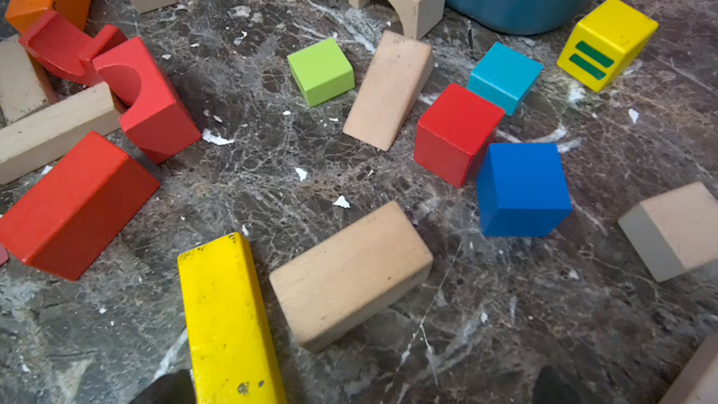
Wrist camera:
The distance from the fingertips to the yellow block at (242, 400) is 7cm.
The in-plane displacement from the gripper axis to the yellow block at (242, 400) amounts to 4cm left and 4cm down.
